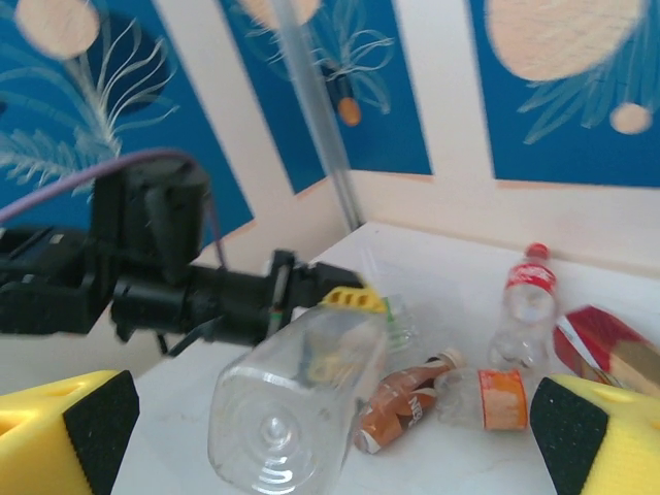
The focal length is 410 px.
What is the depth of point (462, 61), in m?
0.588
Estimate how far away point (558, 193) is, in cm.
57.9
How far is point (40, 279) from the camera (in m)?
0.258
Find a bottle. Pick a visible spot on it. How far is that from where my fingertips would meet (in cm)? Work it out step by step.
Where the fingertips would meet: at (333, 392), depth ≈ 9.4 cm
Bottle: at (404, 396), depth ≈ 44.0 cm
Ahead = object depth - fingertip depth = 44.0 - 9.4 = 34.6 cm
Right of the fingertips ≈ 8.2 cm
Down from the fingertips ≈ 12.9 cm
Distance = √(ahead² + right² + down²) = √(34.6² + 8.2² + 12.9²) = 37.8 cm
